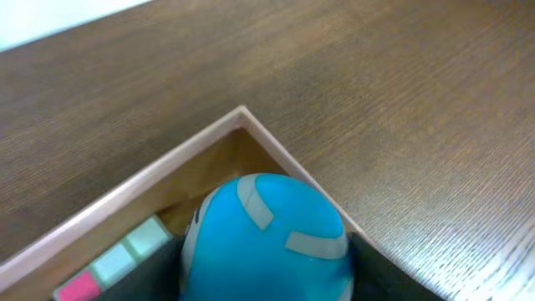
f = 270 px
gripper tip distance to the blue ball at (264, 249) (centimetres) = 2.1
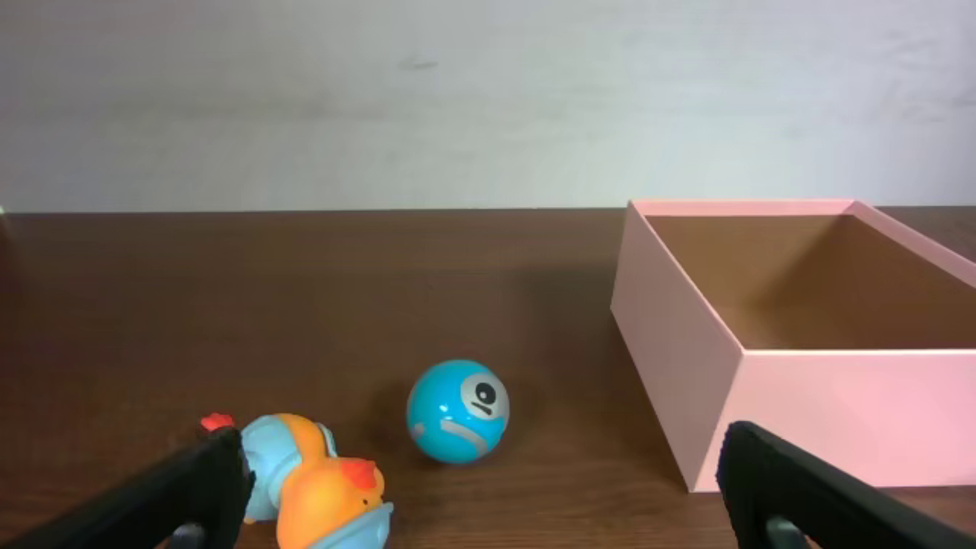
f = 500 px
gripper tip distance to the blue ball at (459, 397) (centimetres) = 17.0
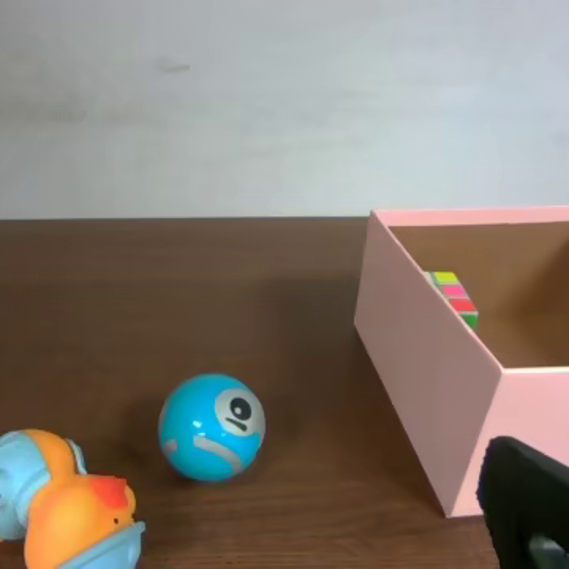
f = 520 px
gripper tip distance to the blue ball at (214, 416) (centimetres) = 16.9
